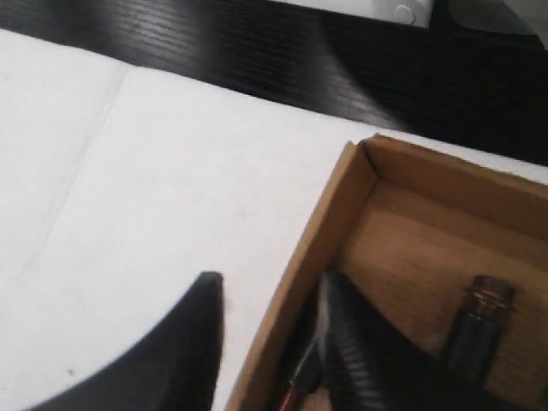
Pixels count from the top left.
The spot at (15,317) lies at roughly 0.258 m from the camera.
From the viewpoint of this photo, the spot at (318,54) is 0.247 m away.
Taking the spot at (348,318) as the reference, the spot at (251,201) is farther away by 0.143 m.
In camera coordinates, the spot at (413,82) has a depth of 0.226 m.
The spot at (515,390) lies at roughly 0.174 m from the camera.
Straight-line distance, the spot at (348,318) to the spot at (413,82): 0.170 m.
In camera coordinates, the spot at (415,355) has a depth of 0.077 m.
